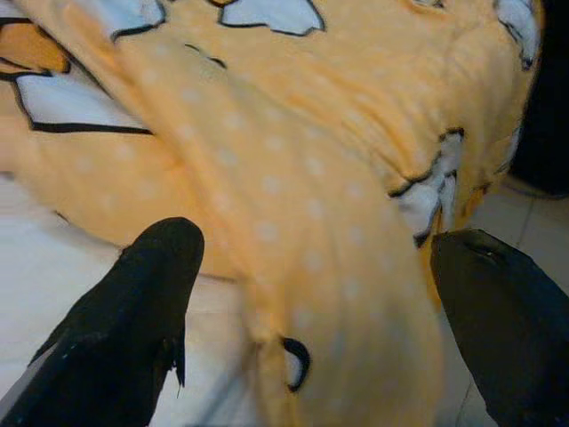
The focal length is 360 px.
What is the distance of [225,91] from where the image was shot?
231 mm

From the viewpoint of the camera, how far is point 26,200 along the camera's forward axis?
0.863 ft

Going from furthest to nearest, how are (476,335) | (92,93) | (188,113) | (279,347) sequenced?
1. (92,93)
2. (188,113)
3. (279,347)
4. (476,335)

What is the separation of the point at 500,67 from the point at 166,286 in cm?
50.9

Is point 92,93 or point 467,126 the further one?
point 467,126

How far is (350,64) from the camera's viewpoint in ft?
1.176

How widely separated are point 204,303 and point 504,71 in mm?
462

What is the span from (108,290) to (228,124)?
0.534 ft

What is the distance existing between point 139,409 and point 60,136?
22.8 cm

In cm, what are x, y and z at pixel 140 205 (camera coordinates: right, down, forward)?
(-8.9, -0.6, 22.2)

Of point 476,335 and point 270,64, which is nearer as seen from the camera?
point 476,335

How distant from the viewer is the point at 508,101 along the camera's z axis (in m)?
0.510

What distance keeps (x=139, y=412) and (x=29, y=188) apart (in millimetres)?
255

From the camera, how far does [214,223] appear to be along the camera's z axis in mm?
189

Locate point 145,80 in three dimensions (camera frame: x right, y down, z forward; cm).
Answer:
(-8.5, -8.1, 21.7)

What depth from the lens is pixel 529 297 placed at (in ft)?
0.224

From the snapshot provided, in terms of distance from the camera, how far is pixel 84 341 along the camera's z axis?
0.186 ft

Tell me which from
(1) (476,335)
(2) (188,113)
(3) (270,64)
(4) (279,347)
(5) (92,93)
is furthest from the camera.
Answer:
(3) (270,64)

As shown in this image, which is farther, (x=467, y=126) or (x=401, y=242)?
(x=467, y=126)

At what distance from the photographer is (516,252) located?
0.082 m

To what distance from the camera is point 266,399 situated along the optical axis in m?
0.200

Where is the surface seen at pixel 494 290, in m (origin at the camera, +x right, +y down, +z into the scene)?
(0.043, 0.015, 0.075)

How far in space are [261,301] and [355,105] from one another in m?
0.215
